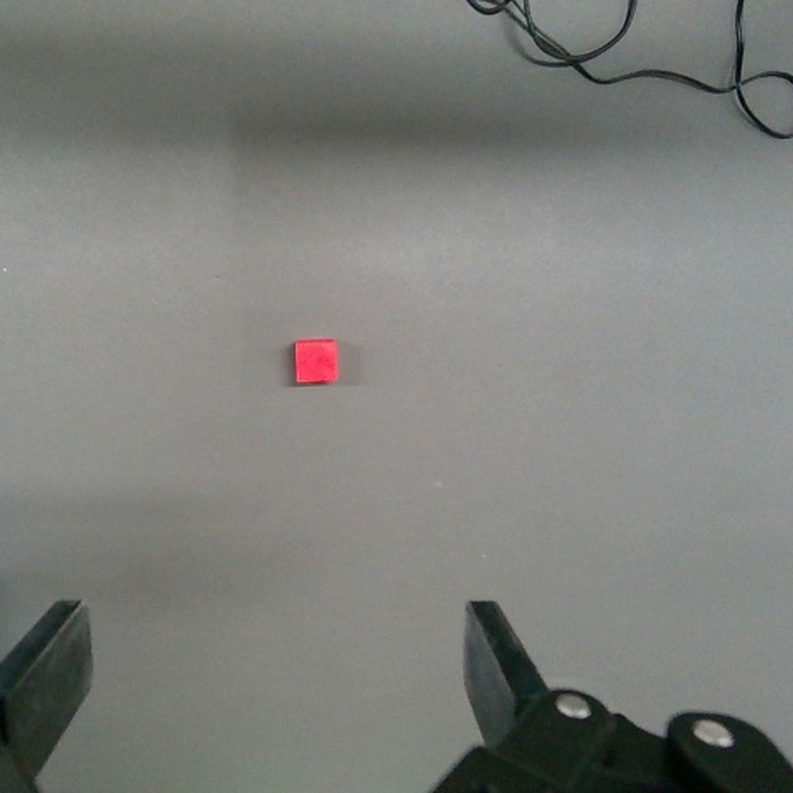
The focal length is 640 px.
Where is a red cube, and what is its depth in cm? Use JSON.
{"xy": [314, 354], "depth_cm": 57.4}
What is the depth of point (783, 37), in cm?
56.6
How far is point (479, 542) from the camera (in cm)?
62.4
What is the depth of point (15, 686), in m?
0.12
